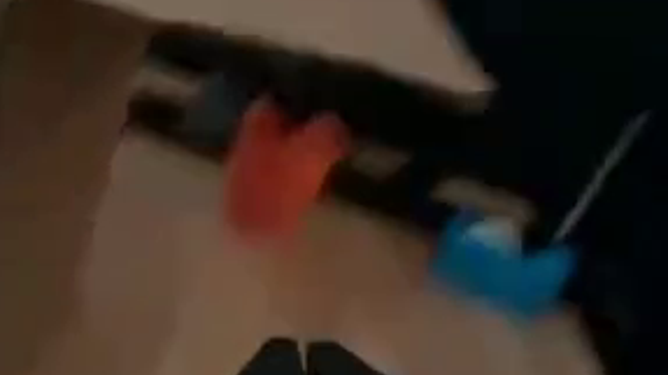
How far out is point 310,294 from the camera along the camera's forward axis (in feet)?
1.94

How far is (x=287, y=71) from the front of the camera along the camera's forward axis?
63.9cm

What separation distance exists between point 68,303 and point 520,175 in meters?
0.58

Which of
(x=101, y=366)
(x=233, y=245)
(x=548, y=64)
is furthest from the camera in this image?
(x=548, y=64)

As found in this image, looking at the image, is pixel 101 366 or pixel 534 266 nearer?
pixel 101 366

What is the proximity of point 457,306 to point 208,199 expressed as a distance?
0.780 feet

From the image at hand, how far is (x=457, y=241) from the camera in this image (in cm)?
72.6

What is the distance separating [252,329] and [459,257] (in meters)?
0.27

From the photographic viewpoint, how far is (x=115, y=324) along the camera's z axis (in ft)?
1.52

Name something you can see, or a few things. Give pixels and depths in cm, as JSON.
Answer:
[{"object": "orange mug", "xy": [280, 164], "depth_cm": 62.8}]

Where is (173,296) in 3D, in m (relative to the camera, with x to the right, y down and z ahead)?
(-0.113, 0.076, 0.514)

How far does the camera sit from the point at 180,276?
0.54m

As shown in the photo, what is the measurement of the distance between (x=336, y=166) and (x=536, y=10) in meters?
0.26

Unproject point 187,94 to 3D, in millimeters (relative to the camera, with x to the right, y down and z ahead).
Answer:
(-156, -97, 787)

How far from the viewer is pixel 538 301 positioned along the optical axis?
727 millimetres

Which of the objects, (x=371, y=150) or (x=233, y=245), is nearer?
(x=233, y=245)

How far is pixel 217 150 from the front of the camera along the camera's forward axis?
73.2 centimetres

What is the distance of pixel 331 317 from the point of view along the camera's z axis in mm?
575
